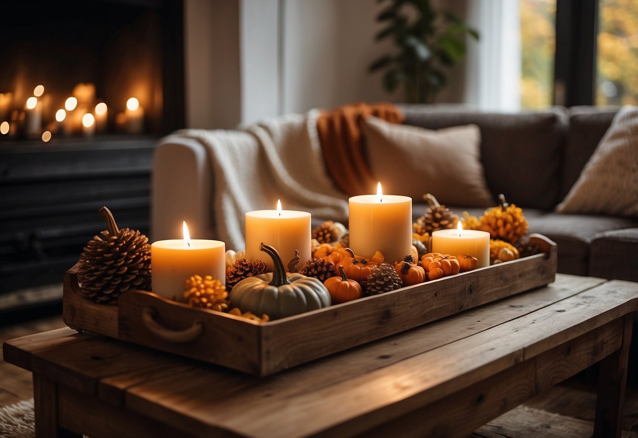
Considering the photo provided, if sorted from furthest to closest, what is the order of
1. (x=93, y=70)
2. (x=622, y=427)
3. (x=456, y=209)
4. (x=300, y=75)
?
(x=300, y=75) > (x=93, y=70) > (x=456, y=209) > (x=622, y=427)

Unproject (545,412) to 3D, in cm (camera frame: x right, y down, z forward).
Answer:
(57, 49, 177)

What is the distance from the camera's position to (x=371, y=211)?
1.30m

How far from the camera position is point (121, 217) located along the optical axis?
3.25 m

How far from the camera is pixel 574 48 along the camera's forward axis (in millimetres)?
3621

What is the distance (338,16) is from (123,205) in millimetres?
1797

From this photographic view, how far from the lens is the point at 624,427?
5.47ft

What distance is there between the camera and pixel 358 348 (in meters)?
1.09

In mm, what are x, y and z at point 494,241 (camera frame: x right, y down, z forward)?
(378, 49, 1511)

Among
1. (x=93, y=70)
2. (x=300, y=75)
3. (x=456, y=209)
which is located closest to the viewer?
(x=456, y=209)

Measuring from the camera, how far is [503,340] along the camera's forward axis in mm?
1130

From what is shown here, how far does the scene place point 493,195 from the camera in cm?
284

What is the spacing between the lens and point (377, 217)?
4.27 feet

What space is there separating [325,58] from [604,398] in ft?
9.75

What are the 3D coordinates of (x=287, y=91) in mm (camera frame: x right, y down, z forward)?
(-174, -704, 3877)

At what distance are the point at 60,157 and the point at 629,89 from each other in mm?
2764

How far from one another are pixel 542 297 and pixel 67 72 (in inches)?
99.2

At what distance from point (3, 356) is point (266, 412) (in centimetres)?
52

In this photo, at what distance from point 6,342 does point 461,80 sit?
134 inches

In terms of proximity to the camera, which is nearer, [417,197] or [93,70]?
[417,197]

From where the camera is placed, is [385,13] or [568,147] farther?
[385,13]

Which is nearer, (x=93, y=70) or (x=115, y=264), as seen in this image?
(x=115, y=264)

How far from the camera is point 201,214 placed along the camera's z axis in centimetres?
254
